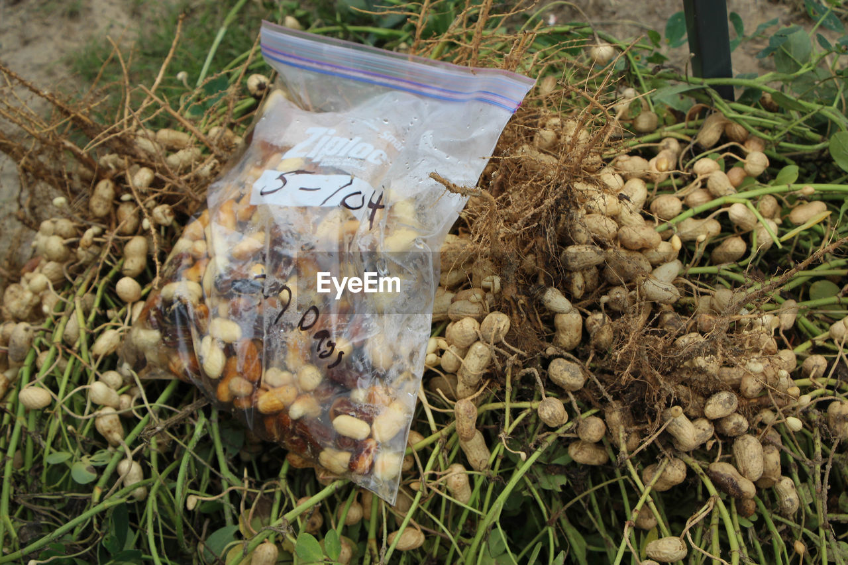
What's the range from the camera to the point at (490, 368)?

About 419 mm from the camera.

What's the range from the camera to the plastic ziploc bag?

About 419 mm from the camera.

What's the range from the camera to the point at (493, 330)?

About 408 mm from the camera.

